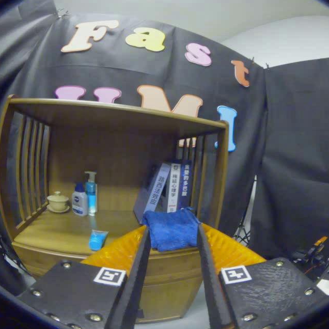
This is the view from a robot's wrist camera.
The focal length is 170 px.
**distance the wooden cabinet near x=109, y=176 and the saucer near x=59, y=212**
roughly 26.4 centimeters

**Of the orange ribbed bowl near x=233, y=251 and the blue pump bottle near x=90, y=192, which has the smaller depth?**
the orange ribbed bowl

**What is the distance between the camera and pixel x=159, y=109?**
roughly 78.5 centimeters

**What's the depth to the folded blue cloth near x=171, y=228?**
roughly 41.3 centimeters

**Which object lies further away from the lens, the countertop near x=63, y=233 or the wooden cabinet near x=109, y=176?**
the wooden cabinet

